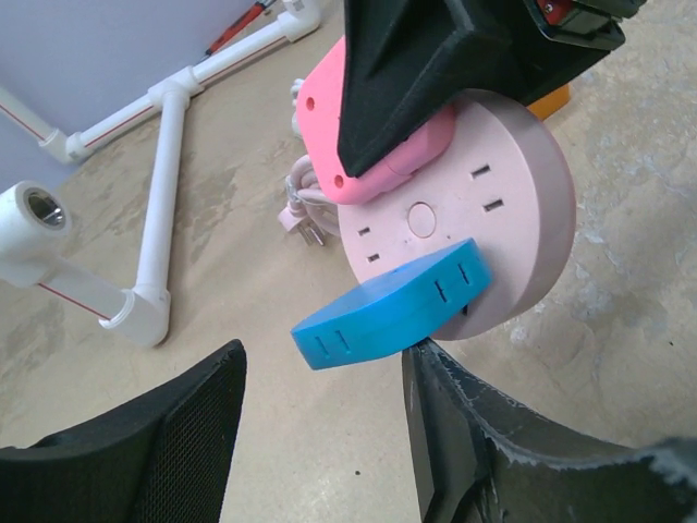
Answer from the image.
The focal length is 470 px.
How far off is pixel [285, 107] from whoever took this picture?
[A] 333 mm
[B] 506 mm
B
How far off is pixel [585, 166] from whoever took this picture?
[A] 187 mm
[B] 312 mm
B
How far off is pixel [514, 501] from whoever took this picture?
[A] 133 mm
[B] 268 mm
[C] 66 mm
C
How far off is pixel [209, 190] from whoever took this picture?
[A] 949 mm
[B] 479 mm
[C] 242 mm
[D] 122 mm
B
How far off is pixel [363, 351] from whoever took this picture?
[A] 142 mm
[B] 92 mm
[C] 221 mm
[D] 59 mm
A
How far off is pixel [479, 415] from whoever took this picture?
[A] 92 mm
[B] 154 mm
A
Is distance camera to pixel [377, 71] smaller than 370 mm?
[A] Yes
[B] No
A
